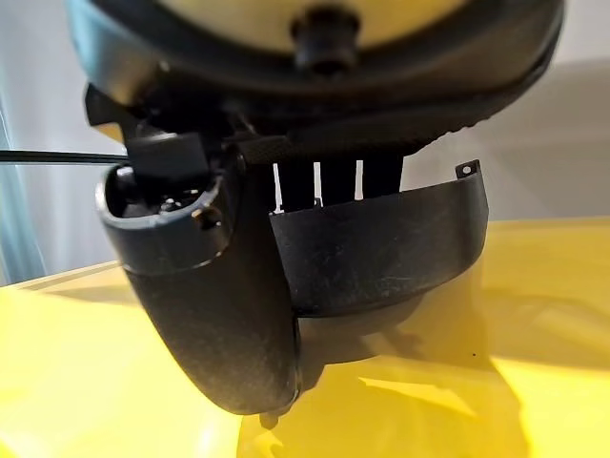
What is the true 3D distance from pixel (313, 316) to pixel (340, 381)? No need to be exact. 4 centimetres
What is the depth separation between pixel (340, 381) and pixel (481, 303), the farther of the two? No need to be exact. 3 centimetres
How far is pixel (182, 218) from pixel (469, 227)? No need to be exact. 9 centimetres
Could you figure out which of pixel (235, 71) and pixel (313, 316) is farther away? pixel (313, 316)
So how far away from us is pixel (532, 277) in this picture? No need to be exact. 17 centimetres
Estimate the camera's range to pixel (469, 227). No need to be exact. 10 centimetres
